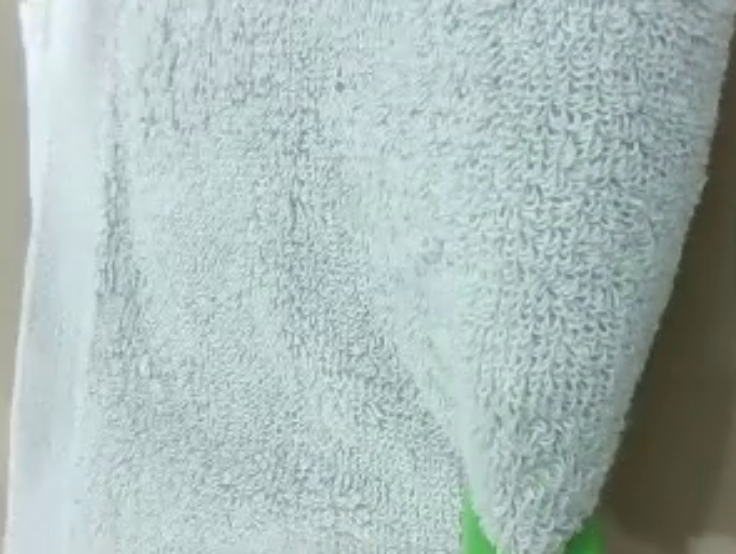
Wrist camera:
Not the pixel distance, the real one: how far is the spot at (390, 447) from the spot at (365, 8) in mm? No need to be exact. Don't use digits.
Answer:
seventy-six millimetres
Where along the depth axis is the spot at (308, 415), counting from the camera in mm? No need to be exact. Don't use digits.
Answer:
one hundred sixty-nine millimetres
distance camera the spot at (365, 8)
Measure in mm. No need to be exact. Don't use digits.
Answer:
one hundred forty-three millimetres
From where the camera is, is the spot at (163, 290) the more distant one compared to the spot at (475, 355)?
Answer:
yes
